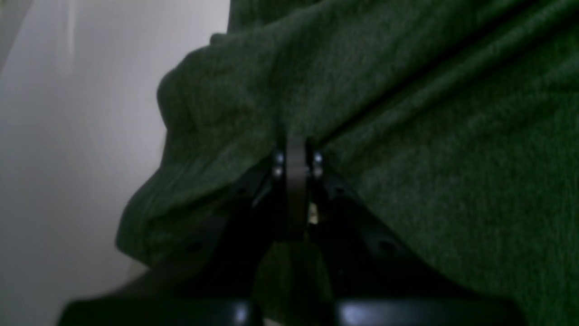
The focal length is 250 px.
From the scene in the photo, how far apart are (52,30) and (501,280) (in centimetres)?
37.2

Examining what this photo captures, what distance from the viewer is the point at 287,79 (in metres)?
0.135

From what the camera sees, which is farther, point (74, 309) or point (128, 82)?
point (128, 82)

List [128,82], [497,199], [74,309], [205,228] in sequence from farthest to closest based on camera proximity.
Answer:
[128,82] > [497,199] > [205,228] > [74,309]

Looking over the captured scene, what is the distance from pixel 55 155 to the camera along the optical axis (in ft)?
0.631

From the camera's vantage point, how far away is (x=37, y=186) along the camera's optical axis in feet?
0.636

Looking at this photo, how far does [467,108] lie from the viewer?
4.35 inches

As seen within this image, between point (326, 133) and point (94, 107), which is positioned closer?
point (326, 133)

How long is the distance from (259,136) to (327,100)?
4.1cm

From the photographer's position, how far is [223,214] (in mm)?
76

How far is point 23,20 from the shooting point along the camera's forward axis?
240 mm

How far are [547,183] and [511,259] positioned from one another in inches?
1.36

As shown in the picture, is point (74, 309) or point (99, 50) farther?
point (99, 50)

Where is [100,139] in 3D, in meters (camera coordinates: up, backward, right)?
(0.020, -0.180, -0.143)

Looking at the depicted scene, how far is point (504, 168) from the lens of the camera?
10.4 cm

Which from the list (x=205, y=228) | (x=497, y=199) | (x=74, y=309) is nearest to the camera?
(x=74, y=309)

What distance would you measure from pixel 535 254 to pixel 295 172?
0.335ft

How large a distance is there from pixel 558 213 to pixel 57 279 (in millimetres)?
295

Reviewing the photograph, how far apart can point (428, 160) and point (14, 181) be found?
1.034ft

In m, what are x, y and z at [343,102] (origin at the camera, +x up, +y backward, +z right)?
(0.031, -0.121, 0.024)

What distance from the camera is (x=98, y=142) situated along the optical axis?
7.10 inches

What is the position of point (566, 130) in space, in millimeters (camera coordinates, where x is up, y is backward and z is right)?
(14, -99, 111)

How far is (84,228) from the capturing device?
17.2 cm
